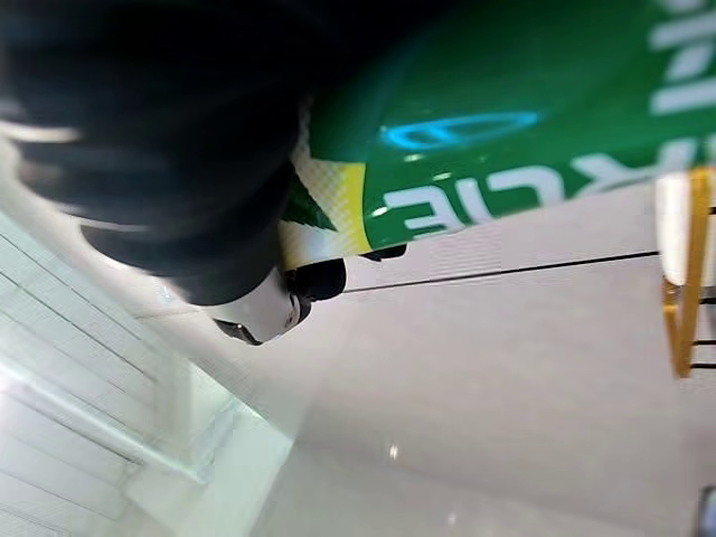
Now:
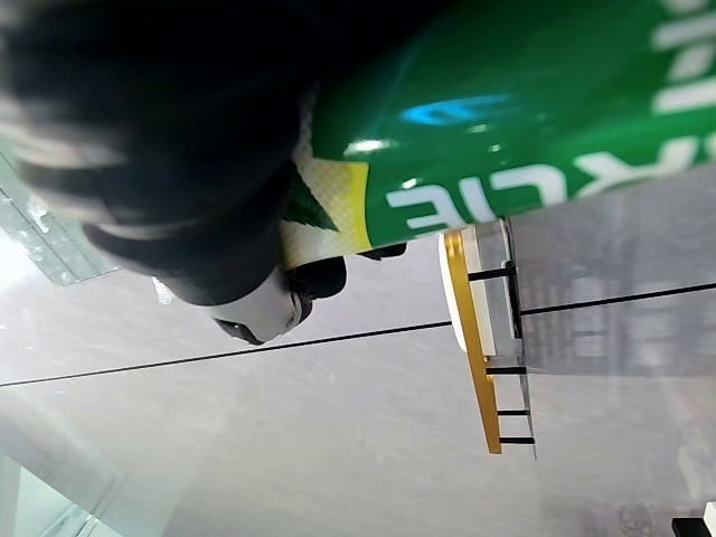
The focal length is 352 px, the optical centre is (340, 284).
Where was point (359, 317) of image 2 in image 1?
[531, 252]
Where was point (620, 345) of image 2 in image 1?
out of view
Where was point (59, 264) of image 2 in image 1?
hidden
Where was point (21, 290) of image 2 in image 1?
hidden
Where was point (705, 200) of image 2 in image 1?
out of view
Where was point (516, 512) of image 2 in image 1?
[659, 435]
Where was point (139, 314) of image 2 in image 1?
hidden
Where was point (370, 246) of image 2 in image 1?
on the gripper
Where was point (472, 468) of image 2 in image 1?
[622, 392]
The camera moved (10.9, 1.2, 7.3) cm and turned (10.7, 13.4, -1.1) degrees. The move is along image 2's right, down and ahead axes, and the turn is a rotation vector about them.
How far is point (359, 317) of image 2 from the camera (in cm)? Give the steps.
Match in image 1: (531, 252)
Lens distortion: small
Without the rotation = (531, 252) rotated by (-10.7, -13.4, 1.1) degrees = (435, 321)
Disparity in x = 435 - 359 = 76 px
Pixels from centre = 435 - 340 = 95 px
Depth = (focal length * move right - pixels from centre * move ahead) / disparity = (352 * 10.9 - 95 * 7.3) / 76 = (3836.8 - 693.5) / 76 = 3143.3 / 76 = 41.4 cm
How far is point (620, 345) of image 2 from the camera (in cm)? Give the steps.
Match in image 1: out of view, so can't triangulate
Depth ≈ 38.4 cm
